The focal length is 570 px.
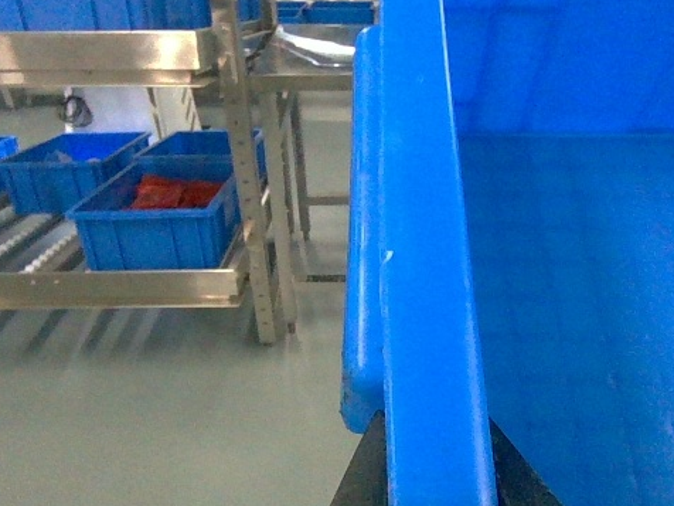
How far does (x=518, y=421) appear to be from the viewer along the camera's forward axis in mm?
237

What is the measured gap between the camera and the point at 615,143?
0.321 metres

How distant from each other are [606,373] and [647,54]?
6.04 inches

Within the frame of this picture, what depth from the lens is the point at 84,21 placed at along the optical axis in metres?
1.141

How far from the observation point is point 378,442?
84 mm

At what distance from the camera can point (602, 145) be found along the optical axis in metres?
0.321

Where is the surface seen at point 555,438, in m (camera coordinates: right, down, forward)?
(0.093, 0.079, 0.233)

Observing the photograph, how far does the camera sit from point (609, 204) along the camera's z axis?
30.1 centimetres

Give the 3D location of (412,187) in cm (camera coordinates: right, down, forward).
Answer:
(1.4, -1.2, 10.5)

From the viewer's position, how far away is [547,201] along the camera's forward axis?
0.304 meters

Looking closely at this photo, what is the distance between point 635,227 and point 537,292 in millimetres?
69

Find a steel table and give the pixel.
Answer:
(322, 51)

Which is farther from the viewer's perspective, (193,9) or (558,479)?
(193,9)

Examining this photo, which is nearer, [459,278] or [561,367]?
[459,278]

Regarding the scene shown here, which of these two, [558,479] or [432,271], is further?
[558,479]

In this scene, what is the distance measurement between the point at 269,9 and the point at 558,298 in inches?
68.21

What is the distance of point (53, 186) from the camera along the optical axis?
74.36 inches

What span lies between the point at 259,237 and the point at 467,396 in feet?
4.815
